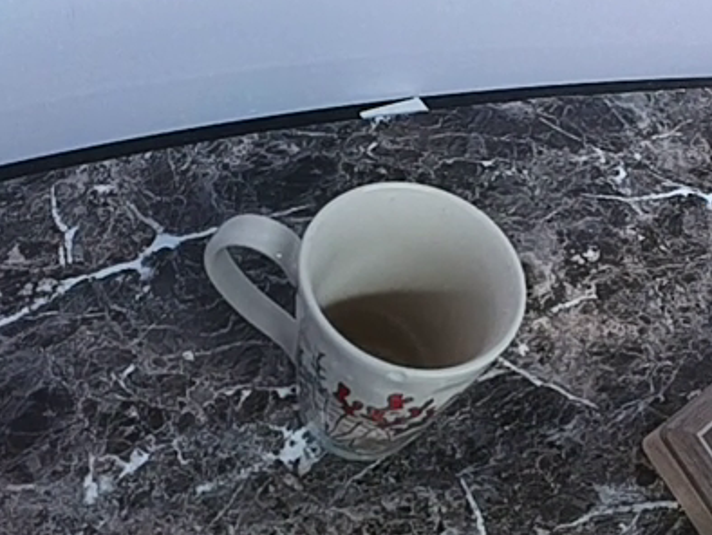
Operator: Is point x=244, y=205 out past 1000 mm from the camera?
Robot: no
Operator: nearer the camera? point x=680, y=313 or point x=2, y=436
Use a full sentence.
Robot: Measured from the camera, the closer of point x=680, y=313 and point x=2, y=436 is point x=2, y=436.
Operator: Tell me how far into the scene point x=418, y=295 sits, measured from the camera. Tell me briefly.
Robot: Judging by eye, point x=418, y=295 is 309 mm from the camera.
